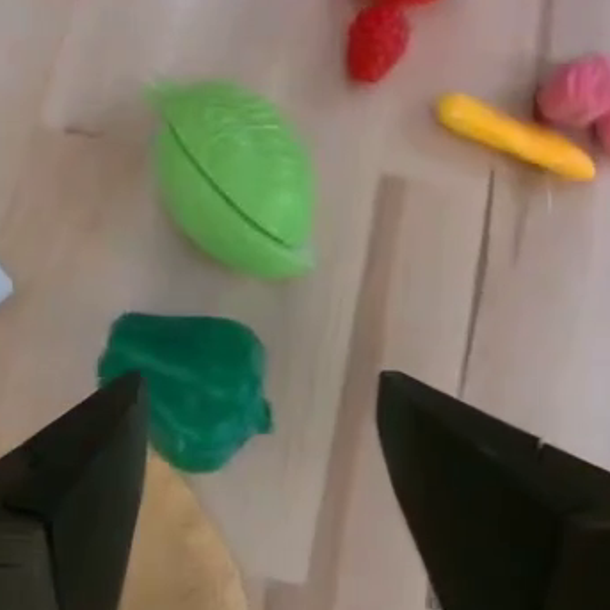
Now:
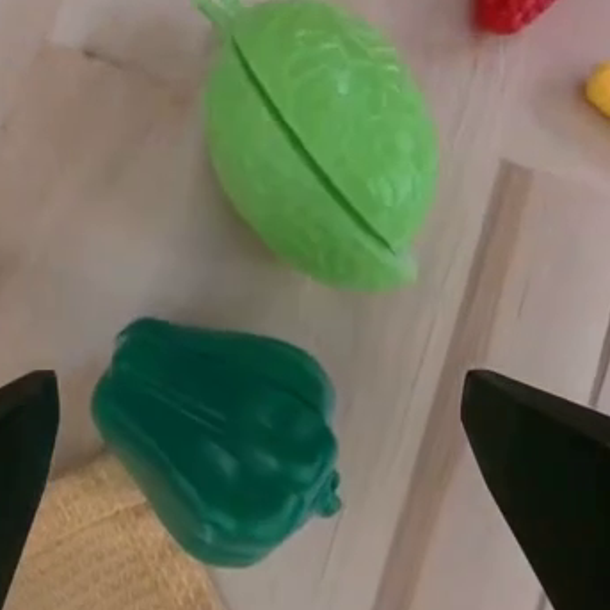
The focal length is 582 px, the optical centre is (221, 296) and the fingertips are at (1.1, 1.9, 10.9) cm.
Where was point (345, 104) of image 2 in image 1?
[244, 154]
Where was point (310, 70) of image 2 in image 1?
[217, 135]
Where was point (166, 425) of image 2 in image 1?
[149, 378]
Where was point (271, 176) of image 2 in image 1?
[202, 209]
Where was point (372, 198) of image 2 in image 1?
[269, 217]
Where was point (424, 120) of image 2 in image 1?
[300, 158]
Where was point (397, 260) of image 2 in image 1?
[297, 256]
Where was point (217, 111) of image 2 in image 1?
[163, 165]
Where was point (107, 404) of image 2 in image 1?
[108, 371]
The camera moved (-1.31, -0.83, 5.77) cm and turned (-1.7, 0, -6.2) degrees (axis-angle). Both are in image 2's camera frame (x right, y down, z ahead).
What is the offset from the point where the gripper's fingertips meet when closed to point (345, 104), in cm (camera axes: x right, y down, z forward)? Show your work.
In image 1: (244, 154)
Lens distortion: small
With the camera's turn undone = (244, 154) rotated by (1.7, 0, 6.2) degrees = (260, 139)
Parallax in x = 260 - 345 = -85 px
Pixels from centre = 260 - 221 = 39 px
Depth = (focal length * move right - pixels from centre * move ahead) / parallax = (582 * (-1.31) - 39 * 5.77) / (-85) = (-762.42 - 225.03) / (-85) = -987.45 / (-85) = 11.6 cm
Right of the camera = (x - centre x) * depth / focal length = (345 - 221) * 11.6 / 582 = 2.5 cm
Down from the camera = (y - centre y) * depth / focal length = (104 - 296) * 11.6 / 582 = -3.8 cm
From the fingertips = (right, down, depth) - fingertips = (2.5, -3.8, 11.6) - (1.1, 1.9, 10.9) = (1.4, -5.7, 0.7) cm
Between the fingers? no
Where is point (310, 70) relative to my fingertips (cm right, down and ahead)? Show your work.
In image 1: (217, 135)
Lens distortion: small
With the camera's turn undone = (217, 135) rotated by (1.7, 0, 6.2) degrees = (235, 117)
Parallax in x = 235 - 310 = -75 px
Pixels from centre = 235 - 221 = 14 px
Depth = (focal length * move right - pixels from centre * move ahead) / parallax = (582 * (-1.31) - 14 * 5.77) / (-75) = (-762.42 - 80.78) / (-75) = -843.2 / (-75) = 11.2 cm
Right of the camera = (x - centre x) * depth / focal length = (310 - 221) * 11.2 / 582 = 1.7 cm
Down from the camera = (y - centre y) * depth / focal length = (70 - 296) * 11.2 / 582 = -4.3 cm
From the fingertips = (right, down, depth) - fingertips = (1.7, -4.3, 11.2) - (1.1, 1.9, 10.9) = (0.6, -6.2, 0.3) cm
Between the fingers? no
